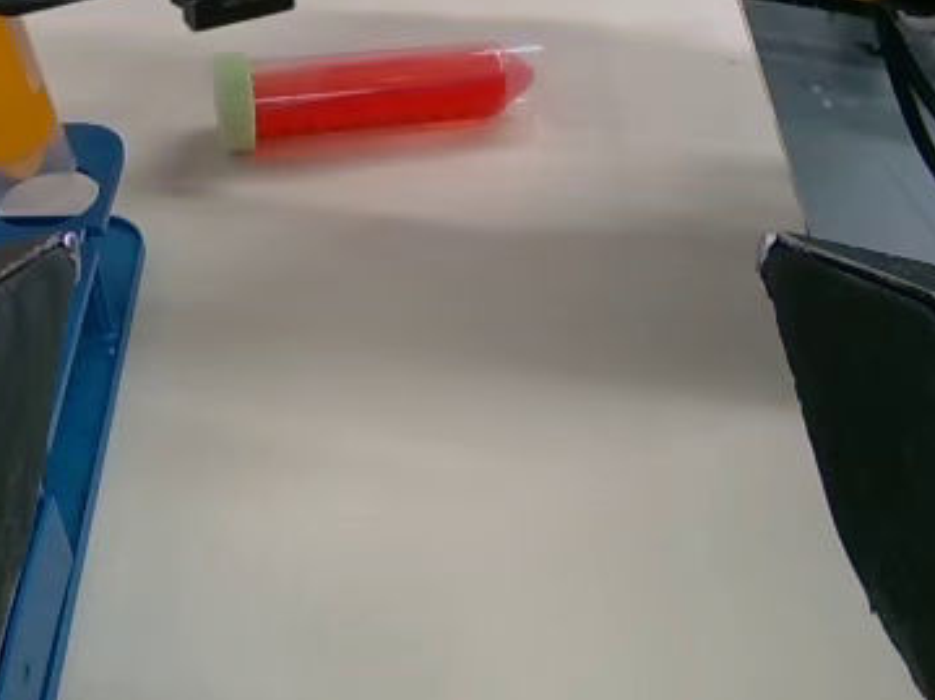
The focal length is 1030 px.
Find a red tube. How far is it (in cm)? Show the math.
Position in the image: (371, 92)
Edges: (253, 107), (531, 85)
Span in pixels = sqrt((531 - 253)^2 + (107 - 85)^2) = 279 px
True span: about 9.6 cm
Depth = focal length * true span / span in pixels = 1030 * 9.6 / 279 = 35.4 cm
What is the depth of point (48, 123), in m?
0.260
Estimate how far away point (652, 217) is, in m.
0.329
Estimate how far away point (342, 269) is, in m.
0.314
